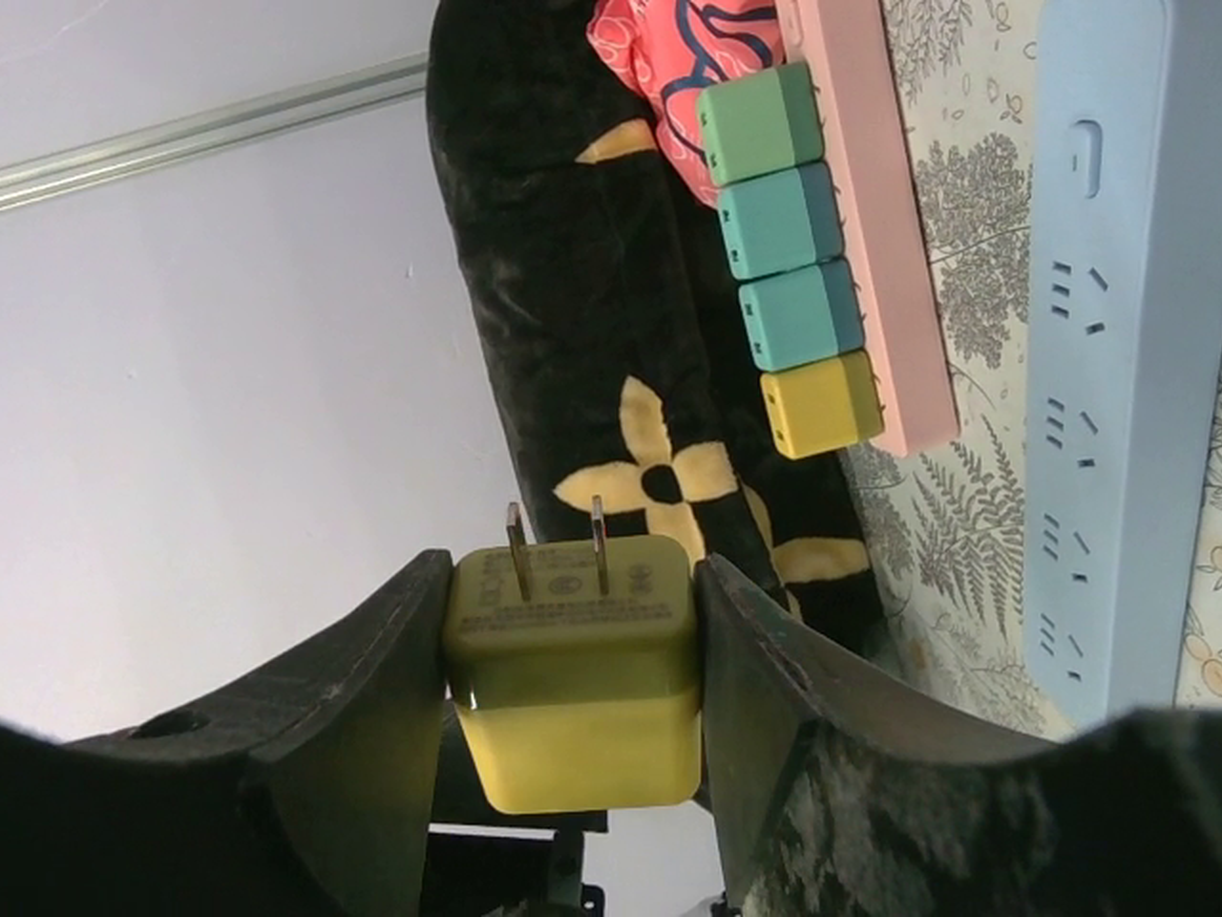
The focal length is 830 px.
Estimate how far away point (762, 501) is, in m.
0.516
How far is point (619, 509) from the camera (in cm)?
54.0
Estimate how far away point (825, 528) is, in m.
0.530
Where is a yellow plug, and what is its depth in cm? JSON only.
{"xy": [569, 625], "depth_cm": 12.7}
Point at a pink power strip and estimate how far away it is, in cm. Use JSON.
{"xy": [907, 383], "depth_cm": 35.7}
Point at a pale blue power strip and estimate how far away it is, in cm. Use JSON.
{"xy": [1154, 65], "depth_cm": 17.6}
